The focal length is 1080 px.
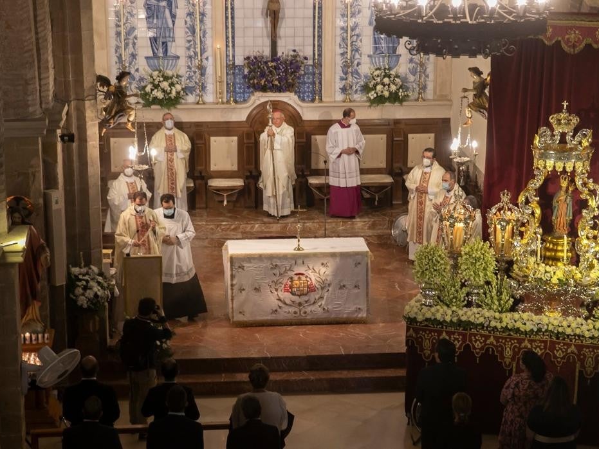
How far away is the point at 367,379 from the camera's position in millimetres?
11864

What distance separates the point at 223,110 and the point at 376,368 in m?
7.49

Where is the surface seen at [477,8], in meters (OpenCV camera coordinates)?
(1.26, -1.54, 7.66)

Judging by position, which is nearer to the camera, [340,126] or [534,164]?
[534,164]

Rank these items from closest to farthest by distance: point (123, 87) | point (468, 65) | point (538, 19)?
point (538, 19)
point (123, 87)
point (468, 65)

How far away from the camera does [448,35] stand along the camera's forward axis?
25.5 ft

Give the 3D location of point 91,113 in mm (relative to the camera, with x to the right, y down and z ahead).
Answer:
(-2381, -1272, 12451)

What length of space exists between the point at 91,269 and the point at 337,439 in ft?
11.1

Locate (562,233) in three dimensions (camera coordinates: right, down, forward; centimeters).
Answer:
(268, 10, 1100)

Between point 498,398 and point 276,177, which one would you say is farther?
point 276,177

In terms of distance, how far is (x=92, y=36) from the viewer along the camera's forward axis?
12.3 metres

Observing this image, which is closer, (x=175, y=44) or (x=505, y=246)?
(x=505, y=246)

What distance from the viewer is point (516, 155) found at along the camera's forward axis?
1133 centimetres

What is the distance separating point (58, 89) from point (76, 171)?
3.08 feet

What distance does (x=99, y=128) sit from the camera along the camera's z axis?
15.9 m

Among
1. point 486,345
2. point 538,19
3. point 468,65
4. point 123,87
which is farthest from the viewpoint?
point 468,65

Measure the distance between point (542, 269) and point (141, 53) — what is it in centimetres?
983

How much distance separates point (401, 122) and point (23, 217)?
9.95 meters

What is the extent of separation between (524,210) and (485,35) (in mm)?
3465

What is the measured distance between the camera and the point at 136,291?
1209 centimetres

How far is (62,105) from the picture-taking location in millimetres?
11328

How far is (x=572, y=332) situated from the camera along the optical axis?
10.2 meters

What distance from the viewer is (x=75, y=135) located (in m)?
12.2
